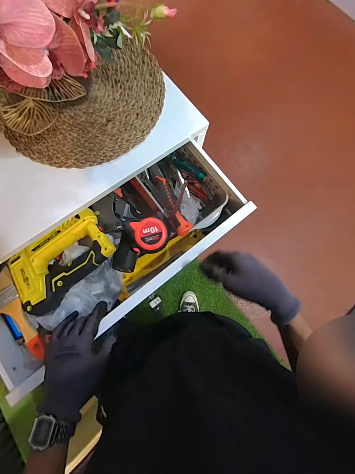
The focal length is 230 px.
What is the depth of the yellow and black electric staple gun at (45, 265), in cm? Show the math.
Edge pixels: (18, 295), (107, 236)
True span across the line of sight: about 21.9 cm
Span in the image = sqrt((107 - 18)^2 + (295 - 236)^2) = 107 px
Distance = focal length * true span / span in the image = 230 * 21.9 / 107 = 47.1 cm
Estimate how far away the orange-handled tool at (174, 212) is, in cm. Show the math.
Edge pixels: (160, 176), (180, 236)
True span across the line of sight: about 13.8 cm
Span in the image = sqrt((180 - 160)^2 + (236 - 176)^2) = 63 px
Distance = focal length * true span / span in the image = 230 * 13.8 / 63 = 50.4 cm
